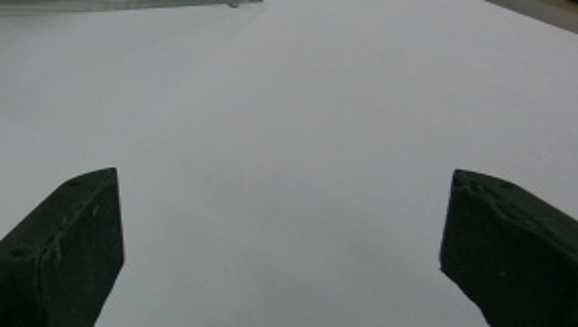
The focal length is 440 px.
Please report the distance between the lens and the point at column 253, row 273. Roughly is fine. 7in
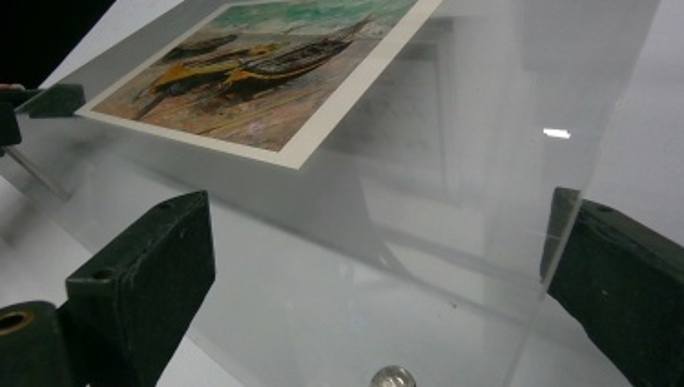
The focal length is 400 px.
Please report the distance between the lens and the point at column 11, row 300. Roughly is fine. 10in
